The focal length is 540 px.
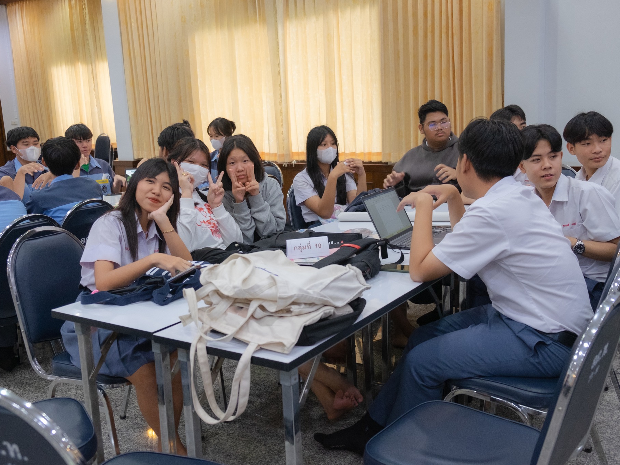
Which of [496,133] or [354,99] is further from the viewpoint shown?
[354,99]

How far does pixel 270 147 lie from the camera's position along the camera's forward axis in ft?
20.6

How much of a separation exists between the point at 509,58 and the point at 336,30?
1.87m

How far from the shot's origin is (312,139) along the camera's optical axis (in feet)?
10.8

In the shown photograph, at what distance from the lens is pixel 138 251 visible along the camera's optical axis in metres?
2.06

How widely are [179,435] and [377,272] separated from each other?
90 centimetres

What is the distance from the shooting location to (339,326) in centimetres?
136

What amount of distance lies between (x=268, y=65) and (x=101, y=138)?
264cm

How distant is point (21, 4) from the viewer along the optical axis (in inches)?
358

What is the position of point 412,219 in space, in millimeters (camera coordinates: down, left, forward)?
(-64, -521, 2755)

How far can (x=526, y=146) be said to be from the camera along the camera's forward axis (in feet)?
7.55

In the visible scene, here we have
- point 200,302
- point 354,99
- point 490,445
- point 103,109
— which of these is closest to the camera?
point 490,445

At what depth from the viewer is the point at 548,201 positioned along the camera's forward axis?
2.35 meters

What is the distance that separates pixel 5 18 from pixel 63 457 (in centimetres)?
1072

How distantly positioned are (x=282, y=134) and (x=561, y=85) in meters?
2.97

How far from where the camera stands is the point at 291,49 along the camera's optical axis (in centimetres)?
590

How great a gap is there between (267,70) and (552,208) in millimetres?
4483

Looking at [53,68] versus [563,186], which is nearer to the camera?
[563,186]

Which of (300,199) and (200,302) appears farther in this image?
(300,199)

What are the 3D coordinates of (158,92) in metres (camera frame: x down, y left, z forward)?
(-1.82, 1.96, 7.08)

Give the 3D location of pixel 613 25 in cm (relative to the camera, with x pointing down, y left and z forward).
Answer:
(-154, -225, 403)

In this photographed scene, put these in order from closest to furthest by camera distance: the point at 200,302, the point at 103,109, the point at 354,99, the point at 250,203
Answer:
the point at 200,302, the point at 250,203, the point at 354,99, the point at 103,109

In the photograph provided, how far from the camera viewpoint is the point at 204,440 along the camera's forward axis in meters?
2.17
